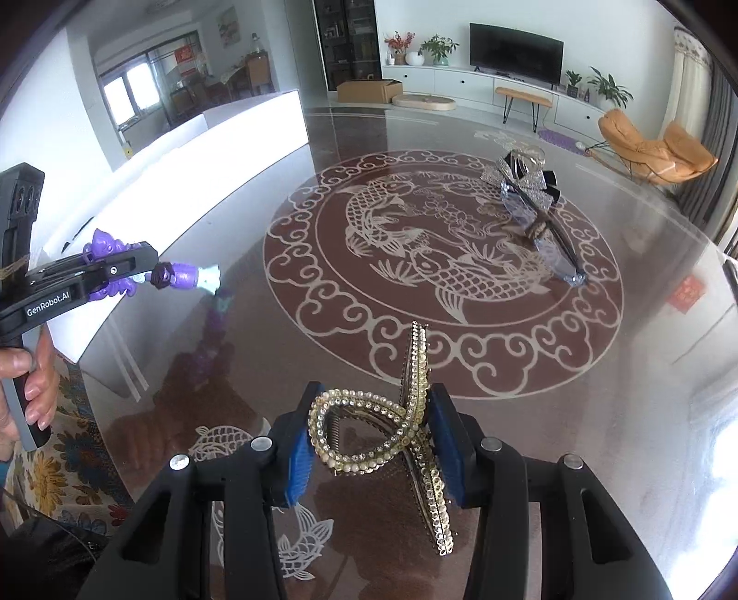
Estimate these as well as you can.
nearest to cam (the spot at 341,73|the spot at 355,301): spot at 355,301
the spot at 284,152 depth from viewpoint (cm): 37.0
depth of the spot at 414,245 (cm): 21.5
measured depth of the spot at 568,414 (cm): 12.9
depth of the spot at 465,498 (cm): 6.2
